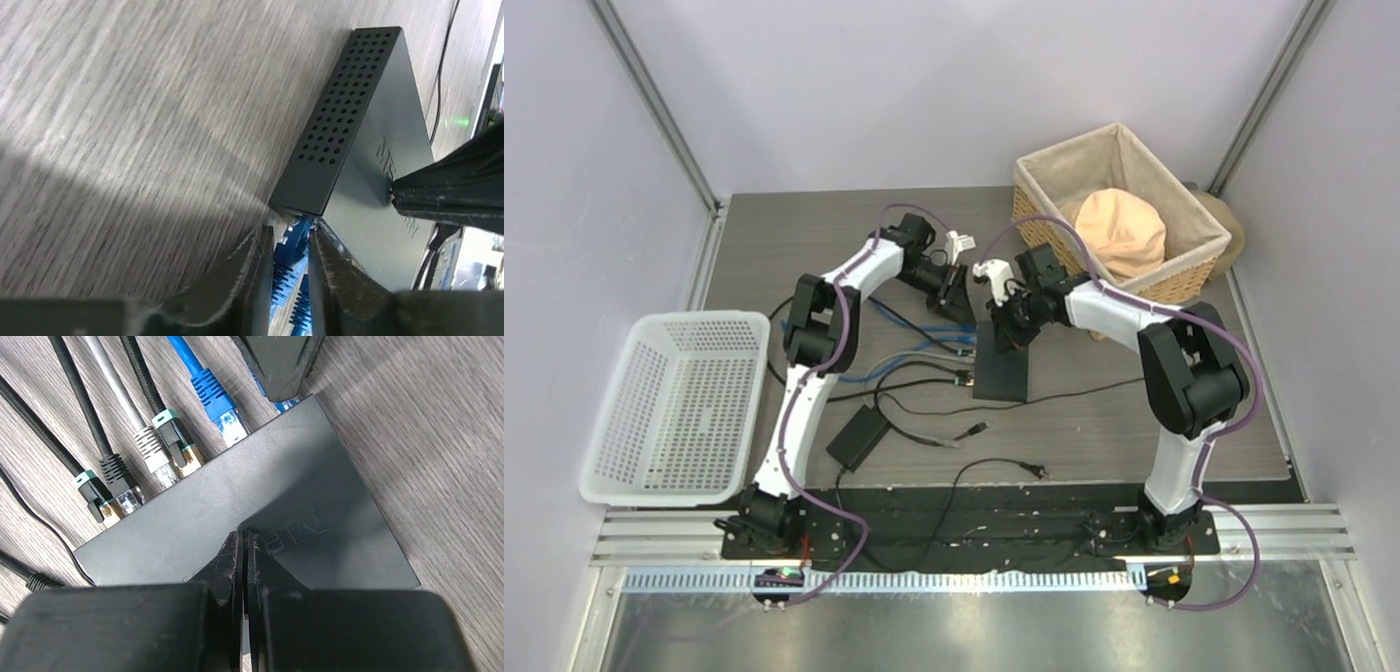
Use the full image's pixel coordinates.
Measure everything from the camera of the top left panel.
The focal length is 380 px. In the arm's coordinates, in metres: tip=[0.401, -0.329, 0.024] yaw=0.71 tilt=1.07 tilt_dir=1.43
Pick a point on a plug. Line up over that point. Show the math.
Plug: pixel (296, 249)
Where the gripper would land: (265, 228)
Gap right in the picture ≈ 0.004 m
Gap up in the picture ≈ -0.007 m
Picture right, in the arm's axes = (cos(yaw), sin(yaw)) = (cos(0.71), sin(0.71)) = (0.758, 0.652)
Picture up, in the arm's axes = (-sin(yaw), cos(yaw)) = (-0.652, 0.758)
Move = gap right × picture right + gap up × picture up = 0.004 × (0.758, 0.652) + (-0.007) × (-0.652, 0.758) = (0.008, -0.003) m
Target = tip + move = (0.401, -0.329) + (0.008, -0.003) = (0.409, -0.332) m
Distance to move = √(0.008² + (-0.003)²) = 0.009 m
Lined up to begin with (within 0.02 m)? 0.009 < 0.02, so yes
